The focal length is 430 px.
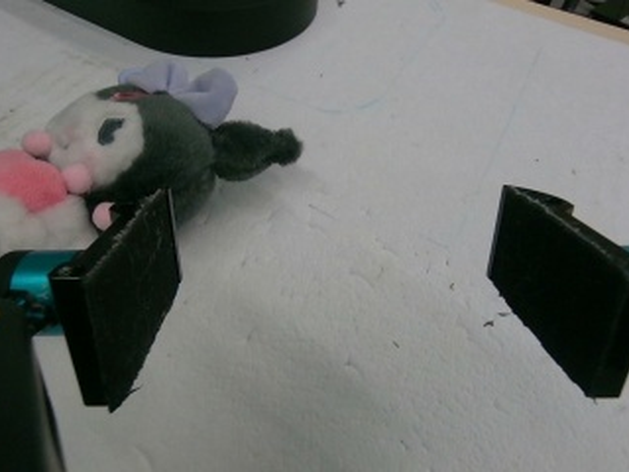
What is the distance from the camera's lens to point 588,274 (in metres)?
0.08

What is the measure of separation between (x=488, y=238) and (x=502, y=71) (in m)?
0.14

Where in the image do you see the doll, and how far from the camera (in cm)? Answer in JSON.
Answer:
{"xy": [81, 168], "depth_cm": 14.0}

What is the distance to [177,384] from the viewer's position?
0.15m

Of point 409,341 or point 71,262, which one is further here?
point 409,341

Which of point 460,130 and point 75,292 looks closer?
point 75,292

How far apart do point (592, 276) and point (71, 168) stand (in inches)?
5.79

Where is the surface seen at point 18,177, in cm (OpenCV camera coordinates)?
(-9.2, -1.8, 12.9)

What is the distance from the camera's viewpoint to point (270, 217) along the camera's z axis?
0.19 m

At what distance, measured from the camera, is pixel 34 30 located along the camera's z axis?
0.888 ft

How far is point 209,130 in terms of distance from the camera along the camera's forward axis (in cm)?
16.7

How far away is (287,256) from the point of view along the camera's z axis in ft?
0.59

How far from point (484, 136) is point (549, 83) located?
8.0cm

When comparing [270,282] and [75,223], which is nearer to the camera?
[75,223]

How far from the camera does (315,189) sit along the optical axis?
0.21 metres

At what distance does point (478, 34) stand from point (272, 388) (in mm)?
288

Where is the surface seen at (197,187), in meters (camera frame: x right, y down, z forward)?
(-0.045, -0.018, 0.162)

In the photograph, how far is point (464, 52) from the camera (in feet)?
0.96
